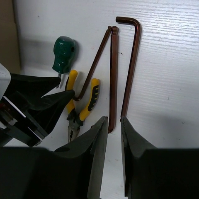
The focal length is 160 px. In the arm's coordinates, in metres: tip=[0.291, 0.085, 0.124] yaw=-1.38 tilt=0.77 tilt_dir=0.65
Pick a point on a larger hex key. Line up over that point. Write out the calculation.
Larger hex key: at (131, 62)
Spot straight below the gripper: (145, 98)
Offset right in the image ≈ -0.023 m
Offset up in the image ≈ 0.054 m
Image right, in the arm's axes = (cos(yaw), sin(yaw)) = (cos(-1.38), sin(-1.38)) = (0.190, -0.982)
Image up, in the arm's axes = (-sin(yaw), cos(yaw)) = (0.982, 0.190)
Move = offset right × image right + offset up × image up = -0.023 × (0.190, -0.982) + 0.054 × (0.982, 0.190) = (0.049, 0.033) m
Goal = tip + move = (0.291, 0.085) + (0.049, 0.033) = (0.340, 0.118) m
Length of the move = √(0.049² + 0.033²) = 0.059 m
Lined up already (within 0.02 m)? 0.059 ≥ 0.02, so no
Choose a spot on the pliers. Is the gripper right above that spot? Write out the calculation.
Pliers: at (85, 113)
Spot straight below the gripper: (145, 98)
Offset right in the image ≈ -0.105 m
Offset up in the image ≈ -0.035 m
Image right, in the arm's axes = (cos(yaw), sin(yaw)) = (cos(-1.38), sin(-1.38)) = (0.190, -0.982)
Image up, in the arm's axes = (-sin(yaw), cos(yaw)) = (0.982, 0.190)
Move = offset right × image right + offset up × image up = -0.105 × (0.190, -0.982) + (-0.035) × (0.982, 0.190) = (-0.054, 0.096) m
Goal = tip + move = (0.291, 0.085) + (-0.054, 0.096) = (0.237, 0.181) m
Length of the move = √((-0.054)² + 0.096²) = 0.110 m
Lined up (within 0.02 m)? 0.110 ≥ 0.02, so no
